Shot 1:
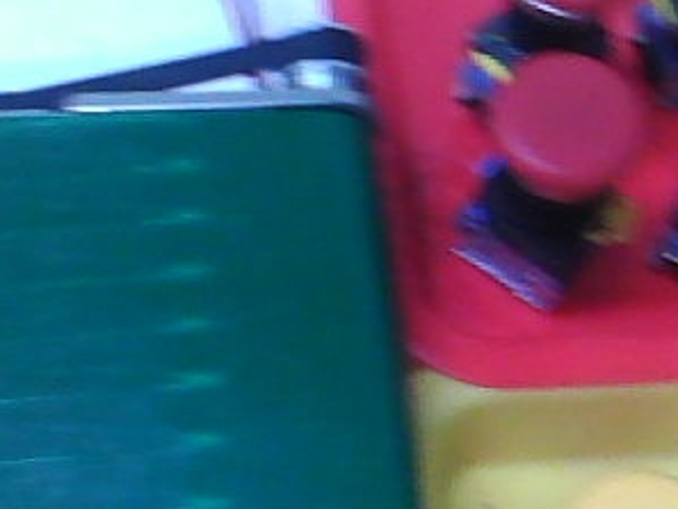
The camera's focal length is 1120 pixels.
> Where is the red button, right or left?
Right.
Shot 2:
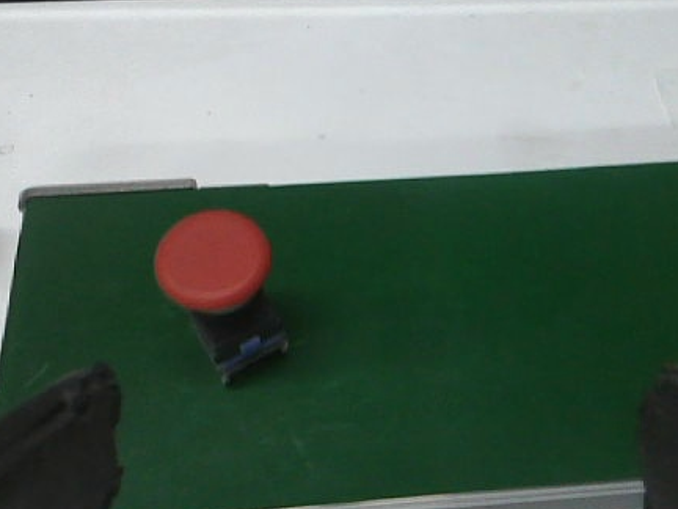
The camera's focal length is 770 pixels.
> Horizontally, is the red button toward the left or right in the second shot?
Left.
